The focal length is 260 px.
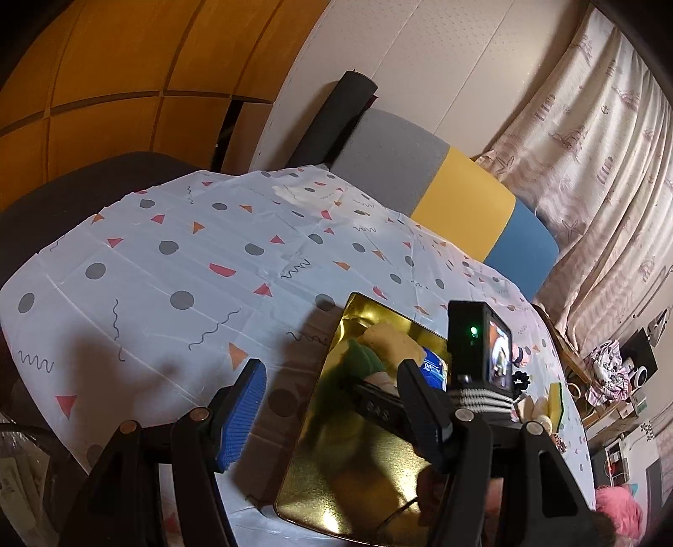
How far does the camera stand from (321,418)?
19.5 cm

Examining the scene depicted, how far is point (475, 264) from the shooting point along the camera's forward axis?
896mm

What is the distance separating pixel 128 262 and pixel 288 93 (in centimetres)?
126.8

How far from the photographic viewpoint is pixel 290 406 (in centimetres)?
23.7

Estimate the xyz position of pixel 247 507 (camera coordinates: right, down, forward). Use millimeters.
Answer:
(-67, 172, 148)

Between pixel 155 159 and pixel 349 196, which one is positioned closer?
pixel 155 159

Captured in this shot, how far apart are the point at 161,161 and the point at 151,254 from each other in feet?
1.249

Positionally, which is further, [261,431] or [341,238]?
[341,238]

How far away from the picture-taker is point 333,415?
20.1 centimetres

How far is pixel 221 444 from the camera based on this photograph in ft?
0.212

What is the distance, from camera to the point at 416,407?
0.289ft

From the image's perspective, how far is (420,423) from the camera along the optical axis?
8.1cm

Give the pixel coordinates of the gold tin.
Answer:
(337,484)

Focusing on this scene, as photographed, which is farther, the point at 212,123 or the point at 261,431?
the point at 212,123

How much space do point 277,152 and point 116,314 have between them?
131.0 centimetres

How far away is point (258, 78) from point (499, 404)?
4.233 feet

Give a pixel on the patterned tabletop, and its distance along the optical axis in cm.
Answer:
(147,261), 27.6 cm

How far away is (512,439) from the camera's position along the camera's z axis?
6.1 cm

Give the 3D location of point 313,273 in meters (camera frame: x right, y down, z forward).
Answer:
(-0.026, -0.032, 0.403)
